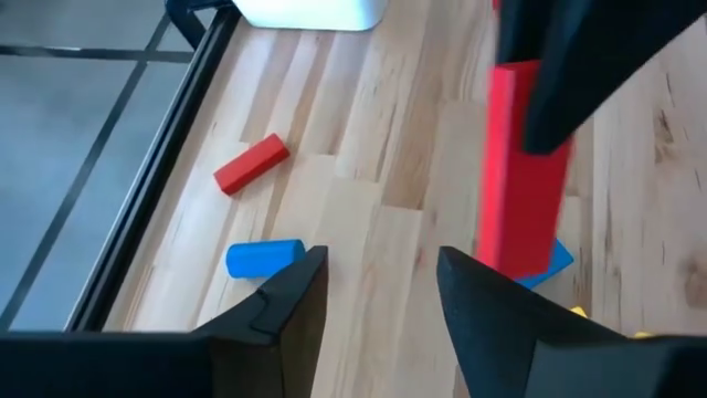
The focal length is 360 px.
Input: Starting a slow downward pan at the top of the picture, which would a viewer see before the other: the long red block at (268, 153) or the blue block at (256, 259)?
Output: the long red block
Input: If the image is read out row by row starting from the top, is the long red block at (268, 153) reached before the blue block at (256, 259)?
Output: yes
